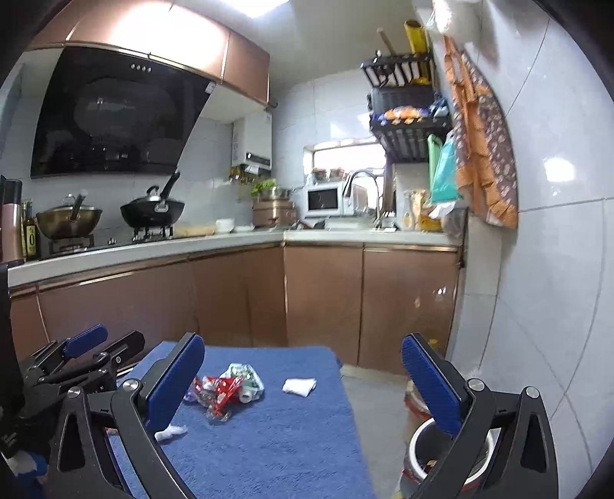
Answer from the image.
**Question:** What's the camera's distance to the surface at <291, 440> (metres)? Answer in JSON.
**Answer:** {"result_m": 0.339}

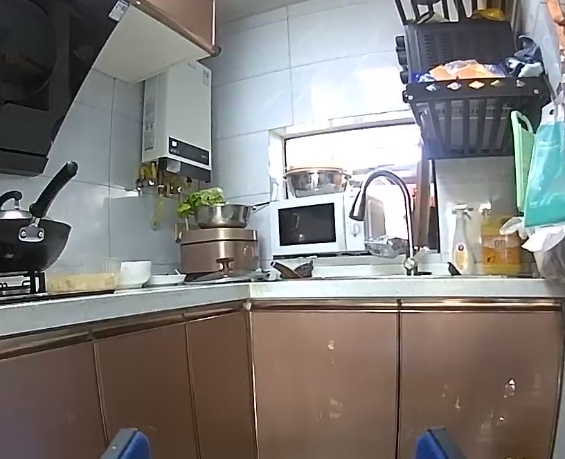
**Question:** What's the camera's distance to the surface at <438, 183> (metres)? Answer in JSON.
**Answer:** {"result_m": 1.578}

